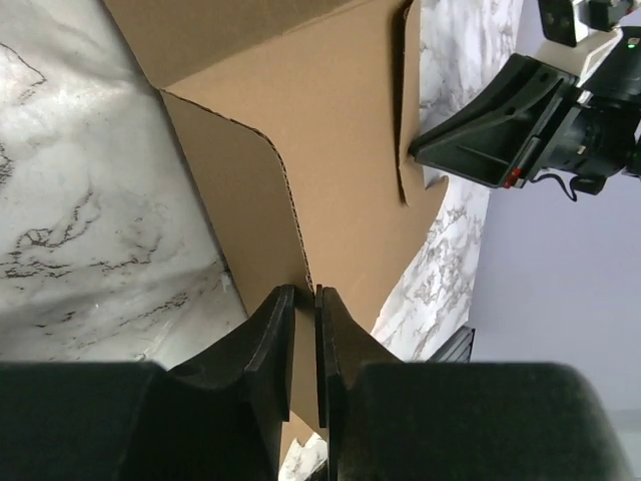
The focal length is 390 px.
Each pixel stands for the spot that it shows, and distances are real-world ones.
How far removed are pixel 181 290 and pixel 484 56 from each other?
50.7 cm

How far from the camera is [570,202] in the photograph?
2.168ft

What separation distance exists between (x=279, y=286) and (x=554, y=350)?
0.722 metres

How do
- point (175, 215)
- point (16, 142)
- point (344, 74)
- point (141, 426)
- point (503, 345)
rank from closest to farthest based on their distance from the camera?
point (141, 426), point (16, 142), point (175, 215), point (344, 74), point (503, 345)

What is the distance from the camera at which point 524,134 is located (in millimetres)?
318

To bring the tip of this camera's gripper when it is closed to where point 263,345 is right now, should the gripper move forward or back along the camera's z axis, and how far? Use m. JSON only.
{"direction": "back", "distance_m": 0.061}

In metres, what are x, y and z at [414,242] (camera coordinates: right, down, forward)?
(0.093, -0.004, 0.406)

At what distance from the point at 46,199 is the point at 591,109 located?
40.1 cm

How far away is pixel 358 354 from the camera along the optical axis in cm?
8.2

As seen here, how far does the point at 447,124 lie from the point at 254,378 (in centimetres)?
31.9

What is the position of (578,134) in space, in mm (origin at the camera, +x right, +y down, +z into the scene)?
(218, -95, 332)

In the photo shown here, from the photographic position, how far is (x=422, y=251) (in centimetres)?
43.9

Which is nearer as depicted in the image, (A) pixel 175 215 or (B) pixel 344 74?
(A) pixel 175 215

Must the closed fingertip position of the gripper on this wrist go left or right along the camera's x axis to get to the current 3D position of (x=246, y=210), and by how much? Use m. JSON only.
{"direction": "left", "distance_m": 0.021}

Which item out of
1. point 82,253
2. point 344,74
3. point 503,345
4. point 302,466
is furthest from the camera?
point 503,345

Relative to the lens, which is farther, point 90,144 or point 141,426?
point 90,144

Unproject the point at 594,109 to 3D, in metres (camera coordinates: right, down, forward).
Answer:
(0.238, -0.119, 0.342)

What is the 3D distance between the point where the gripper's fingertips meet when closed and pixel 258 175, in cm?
4.9

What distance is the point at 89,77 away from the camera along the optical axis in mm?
125

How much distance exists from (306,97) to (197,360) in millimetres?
172

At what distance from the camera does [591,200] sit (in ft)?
2.117

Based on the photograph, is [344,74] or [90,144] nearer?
[90,144]

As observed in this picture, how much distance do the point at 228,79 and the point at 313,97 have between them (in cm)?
6.3

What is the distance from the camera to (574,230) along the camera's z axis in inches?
26.03

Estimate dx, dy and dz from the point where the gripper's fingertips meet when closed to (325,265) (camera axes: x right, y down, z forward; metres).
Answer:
(0.008, -0.006, 0.117)

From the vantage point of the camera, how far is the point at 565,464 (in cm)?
2.9

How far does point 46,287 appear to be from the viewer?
0.126 metres
